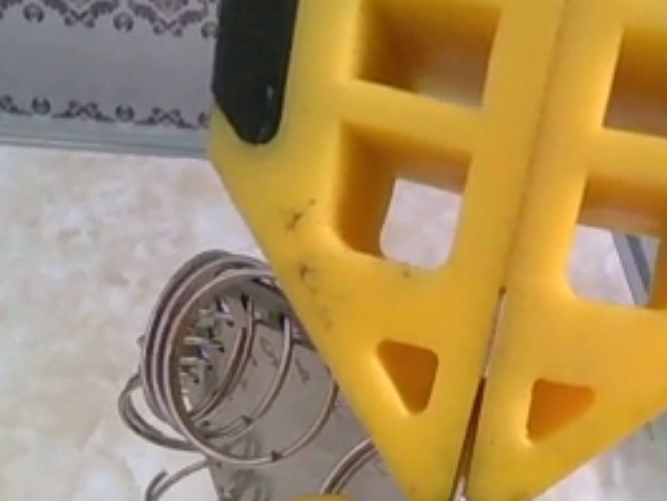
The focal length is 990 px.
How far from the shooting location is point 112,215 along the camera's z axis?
64.5cm

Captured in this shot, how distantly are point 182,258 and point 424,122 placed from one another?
55.6 cm

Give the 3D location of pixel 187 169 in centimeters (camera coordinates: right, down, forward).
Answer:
(-9.5, -5.4, 68.3)

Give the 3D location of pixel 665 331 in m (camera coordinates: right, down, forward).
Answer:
(0.026, 0.006, 0.075)

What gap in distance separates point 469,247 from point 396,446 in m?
0.018

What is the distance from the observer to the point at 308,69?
7.6 cm

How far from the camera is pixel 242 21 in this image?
77 mm

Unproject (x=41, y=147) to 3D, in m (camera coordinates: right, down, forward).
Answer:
(-0.188, -0.069, 0.685)

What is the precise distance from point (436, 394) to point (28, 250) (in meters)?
0.565

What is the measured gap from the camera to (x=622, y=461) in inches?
21.26

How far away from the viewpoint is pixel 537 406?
0.083 metres

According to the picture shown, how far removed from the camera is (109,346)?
0.568 m

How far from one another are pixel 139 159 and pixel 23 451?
23.2cm

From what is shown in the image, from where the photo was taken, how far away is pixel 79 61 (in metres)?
0.745

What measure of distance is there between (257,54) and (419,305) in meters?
0.023

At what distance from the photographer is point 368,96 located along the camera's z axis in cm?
7.6

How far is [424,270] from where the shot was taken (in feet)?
0.260

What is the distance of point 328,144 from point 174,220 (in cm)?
57.7
